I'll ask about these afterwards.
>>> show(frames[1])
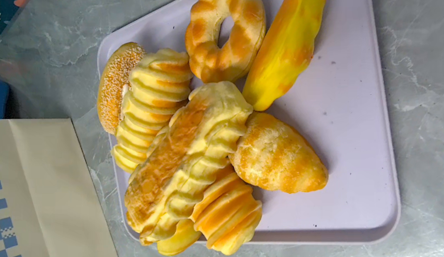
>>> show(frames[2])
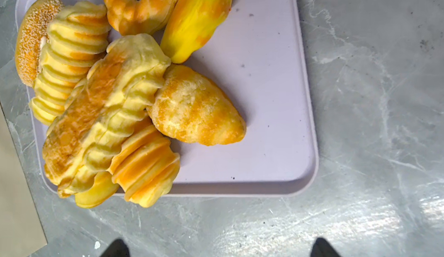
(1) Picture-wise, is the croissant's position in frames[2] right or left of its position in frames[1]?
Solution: left
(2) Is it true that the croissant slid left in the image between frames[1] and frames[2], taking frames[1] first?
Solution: yes
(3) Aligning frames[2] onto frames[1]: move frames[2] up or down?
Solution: down
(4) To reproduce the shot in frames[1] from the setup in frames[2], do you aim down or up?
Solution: up
